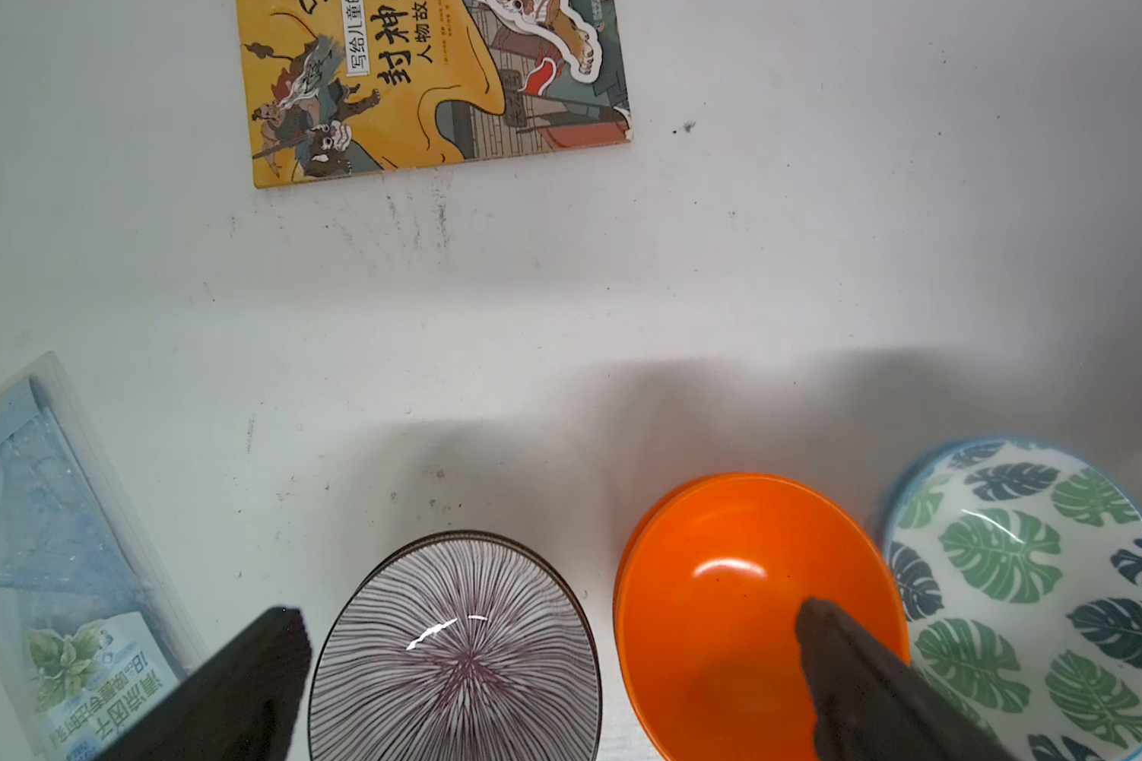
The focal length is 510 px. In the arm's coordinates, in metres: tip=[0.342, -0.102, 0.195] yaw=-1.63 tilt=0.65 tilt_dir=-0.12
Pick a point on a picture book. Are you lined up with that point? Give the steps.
Picture book: at (427, 19)
Spot straight below the gripper: (537, 503)
Gap right in the image ≈ -0.067 m
Gap up in the image ≈ 0.272 m
Image right, in the arm's axes = (cos(yaw), sin(yaw)) = (cos(-1.63), sin(-1.63)) = (-0.059, -0.998)
Image up, in the arm's axes = (-sin(yaw), cos(yaw)) = (0.998, -0.059)
Move = gap right * image right + gap up * image up = -0.067 * (-0.059, -0.998) + 0.272 * (0.998, -0.059) = (0.275, 0.051) m
Goal = tip + move = (0.342, -0.102) + (0.275, 0.051) = (0.617, -0.051) m
Distance to move = sqrt(0.275^2 + 0.051^2) = 0.280 m
Lined up (within 0.02 m)? 0.280 >= 0.02, so no
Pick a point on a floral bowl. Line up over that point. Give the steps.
Floral bowl: at (1026, 555)
Spot straight below the gripper: (537, 503)
Gap right in the image ≈ 0.237 m
Gap up in the image ≈ -0.021 m
Image right, in the arm's axes = (cos(yaw), sin(yaw)) = (cos(-1.63), sin(-1.63)) = (-0.059, -0.998)
Image up, in the arm's axes = (-sin(yaw), cos(yaw)) = (0.998, -0.059)
Move = gap right * image right + gap up * image up = 0.237 * (-0.059, -0.998) + (-0.021) * (0.998, -0.059) = (-0.035, -0.235) m
Goal = tip + move = (0.342, -0.102) + (-0.035, -0.235) = (0.307, -0.337) m
Distance to move = sqrt((-0.035)^2 + (-0.235)^2) = 0.238 m
Lined up to begin with (within 0.02 m)? 0.238 >= 0.02, so no
